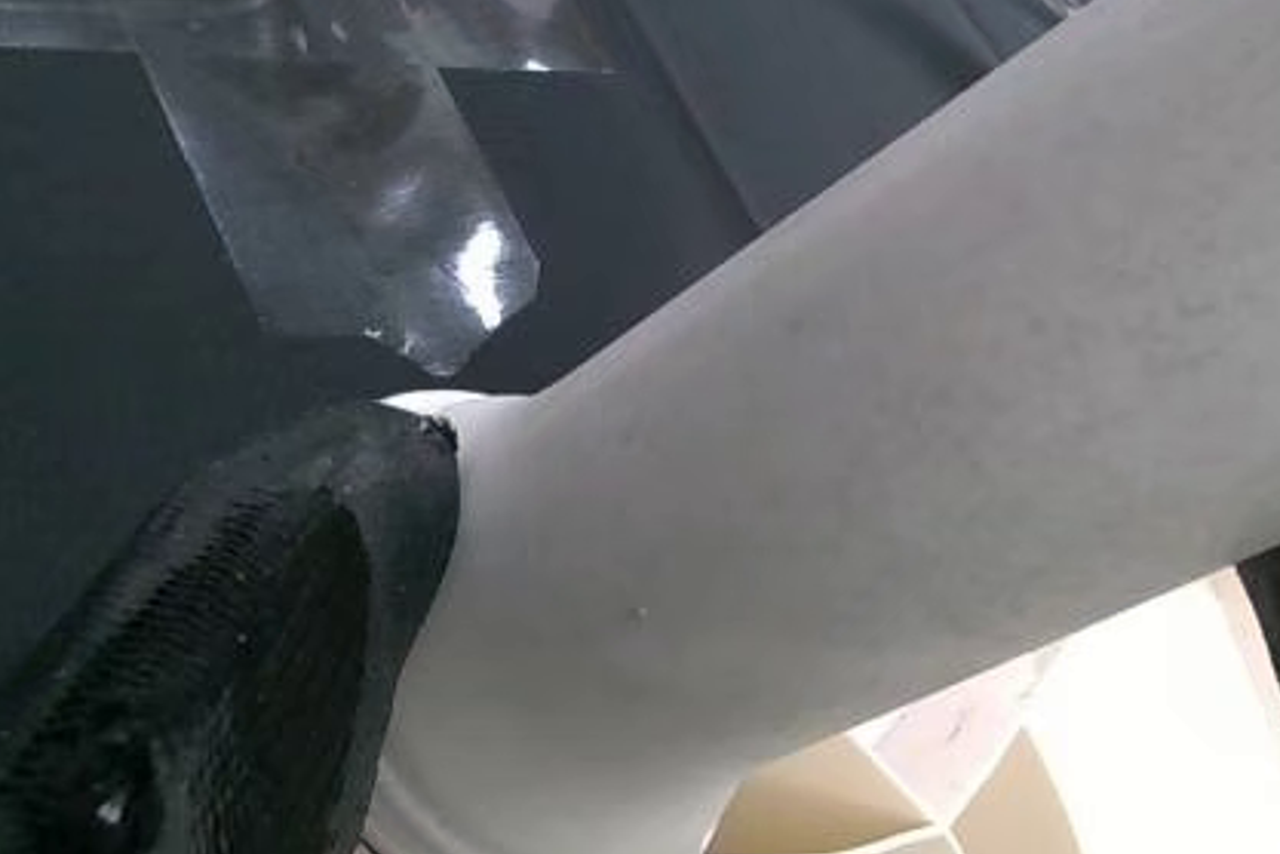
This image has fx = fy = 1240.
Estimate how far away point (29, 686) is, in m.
0.061
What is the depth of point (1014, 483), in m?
0.067
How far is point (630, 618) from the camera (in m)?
0.083
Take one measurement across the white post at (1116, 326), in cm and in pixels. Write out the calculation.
Physical size ≈ 3.0 cm
Edges: (963, 99), (1263, 545)
Apparent size = √((1263 − 963)² + (545 − 99)²) = 538 px
